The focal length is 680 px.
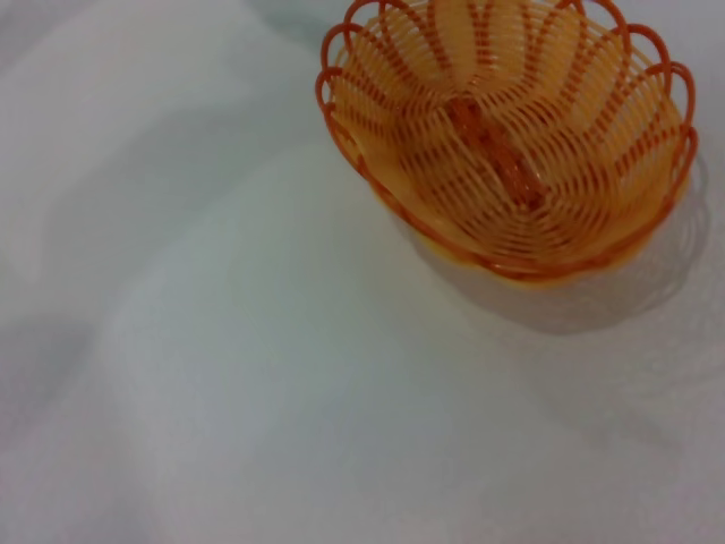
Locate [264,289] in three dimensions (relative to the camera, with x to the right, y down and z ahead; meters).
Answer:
(-0.049, 0.007, 0.319)

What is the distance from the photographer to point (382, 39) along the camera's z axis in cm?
33.8

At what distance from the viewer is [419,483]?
256mm

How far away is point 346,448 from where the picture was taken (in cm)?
26.9

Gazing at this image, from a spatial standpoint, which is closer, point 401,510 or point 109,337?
point 401,510

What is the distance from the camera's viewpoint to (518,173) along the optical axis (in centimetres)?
30.5

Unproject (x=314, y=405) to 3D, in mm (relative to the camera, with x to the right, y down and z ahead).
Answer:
(-23, 54, 281)

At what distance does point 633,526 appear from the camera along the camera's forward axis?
9.34 inches

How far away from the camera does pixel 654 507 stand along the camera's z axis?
0.240 m

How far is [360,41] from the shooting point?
1.091 feet

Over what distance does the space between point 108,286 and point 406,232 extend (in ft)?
0.479

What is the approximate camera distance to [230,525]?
257 millimetres

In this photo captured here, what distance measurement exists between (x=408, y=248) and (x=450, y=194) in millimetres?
33

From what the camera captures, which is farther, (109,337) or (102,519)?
(109,337)

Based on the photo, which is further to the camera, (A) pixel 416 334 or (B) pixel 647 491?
(A) pixel 416 334

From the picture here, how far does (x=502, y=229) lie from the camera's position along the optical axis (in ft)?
0.958

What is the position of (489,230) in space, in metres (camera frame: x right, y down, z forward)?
(0.051, -0.019, 0.292)

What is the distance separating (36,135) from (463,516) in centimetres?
32.8

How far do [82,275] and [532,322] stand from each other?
21.7cm

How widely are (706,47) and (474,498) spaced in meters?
0.275

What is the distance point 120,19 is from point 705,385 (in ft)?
1.368
